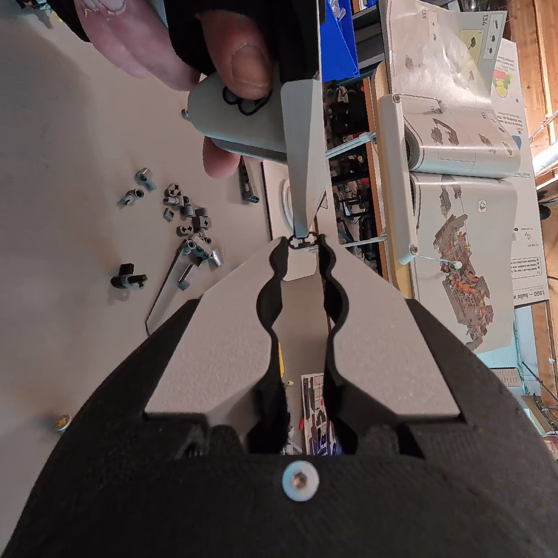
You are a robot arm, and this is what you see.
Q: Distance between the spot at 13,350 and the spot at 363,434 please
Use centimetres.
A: 16.9
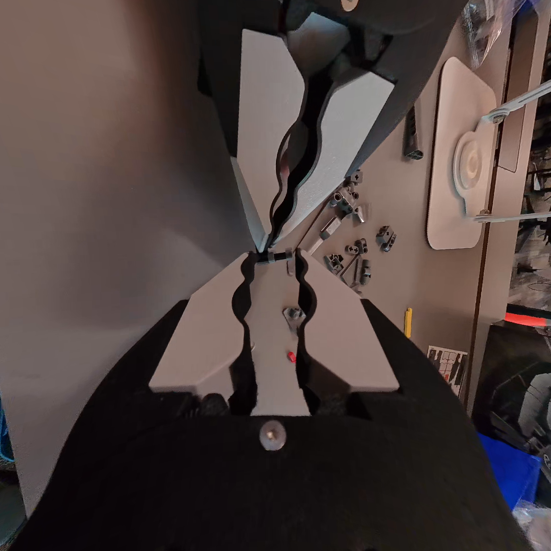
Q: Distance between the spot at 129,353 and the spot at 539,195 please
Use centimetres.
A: 466.6
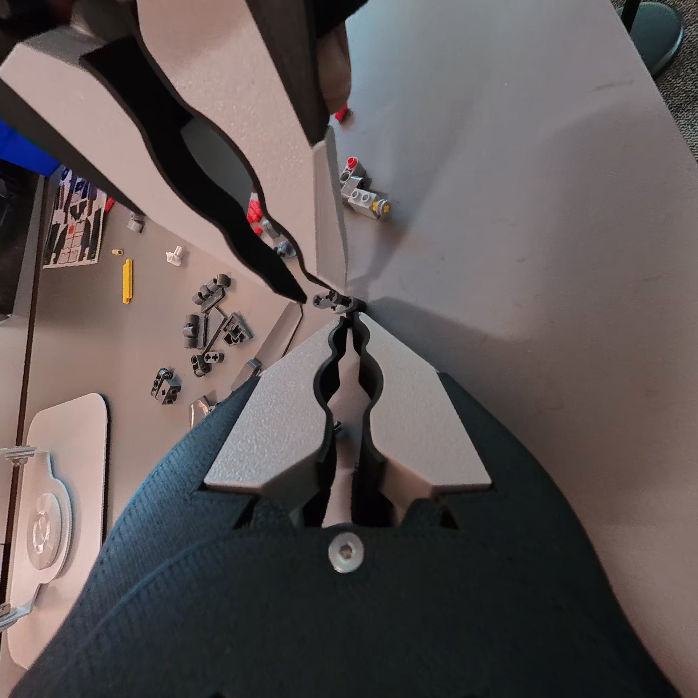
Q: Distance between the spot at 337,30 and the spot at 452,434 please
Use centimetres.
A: 11.4
